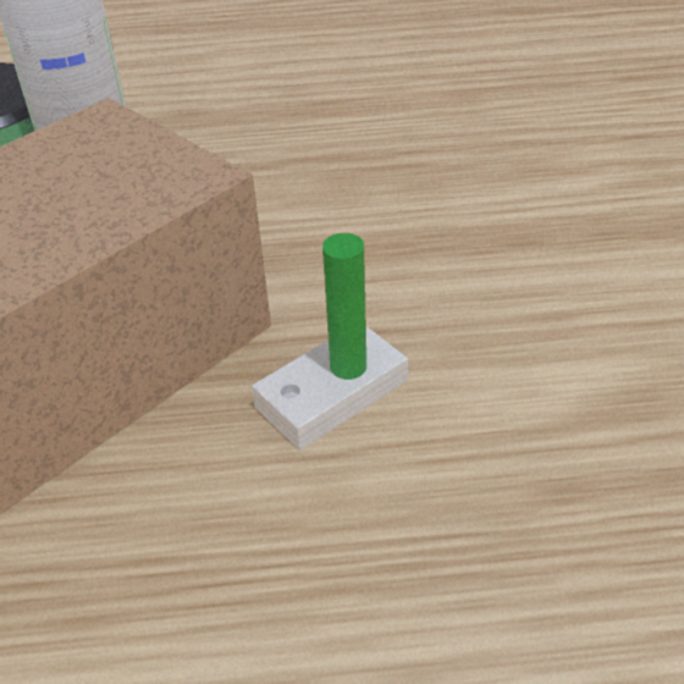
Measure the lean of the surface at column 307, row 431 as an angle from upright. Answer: ~1°
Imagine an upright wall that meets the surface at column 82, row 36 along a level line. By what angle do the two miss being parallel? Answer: ~0°
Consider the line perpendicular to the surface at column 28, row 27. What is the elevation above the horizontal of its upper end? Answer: ~0°
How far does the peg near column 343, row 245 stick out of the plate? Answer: ~6cm
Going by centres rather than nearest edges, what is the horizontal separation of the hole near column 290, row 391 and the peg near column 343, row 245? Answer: ~3cm
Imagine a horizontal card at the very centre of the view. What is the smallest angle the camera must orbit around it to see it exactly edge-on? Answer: ~44°
